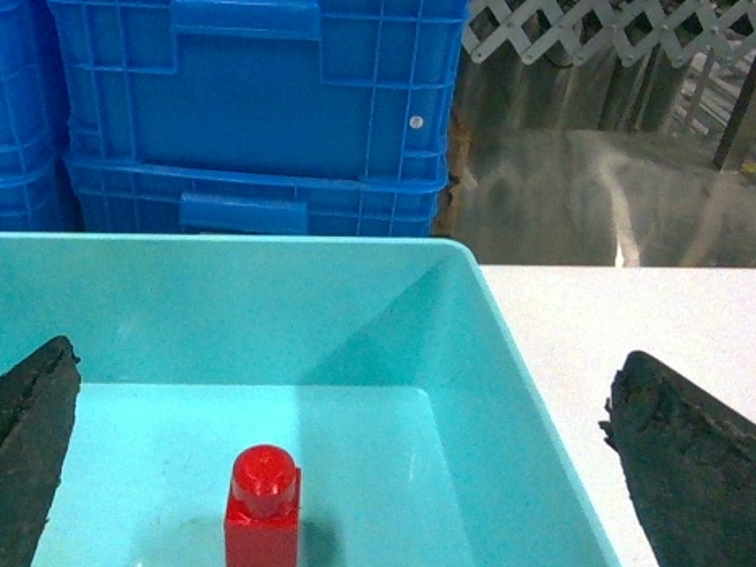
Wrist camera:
**Question:** How should the TCP move, along its own three axes, to reach the red block at (263, 515) in centimetres?
**Answer:** 2 left, 17 down and 9 forward

**Question:** How far am I from the blue box at (470, 302), measured at the fingertips in centimetres?
**Answer:** 23

